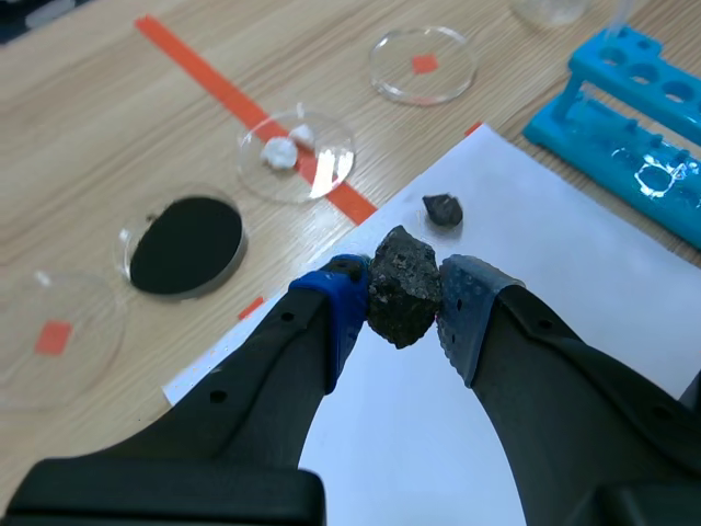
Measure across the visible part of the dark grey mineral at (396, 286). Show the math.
True size ≈ 2.2 cm
Edges: (369, 286), (440, 288)
Size in pixels = sqrt((440 - 369)^2 + (288 - 286)^2) = 71 px
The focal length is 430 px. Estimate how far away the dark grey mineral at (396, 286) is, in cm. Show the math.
Distance = focal length * true size / size in pixels = 430 * 2.2 / 71 = 13.3 cm
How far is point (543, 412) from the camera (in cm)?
9.0
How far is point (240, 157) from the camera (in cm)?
32.5
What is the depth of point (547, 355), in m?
0.088
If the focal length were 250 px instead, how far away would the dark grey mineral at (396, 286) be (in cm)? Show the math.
Distance = focal length * true size / size in pixels = 250 * 2.2 / 71 = 7.7 cm
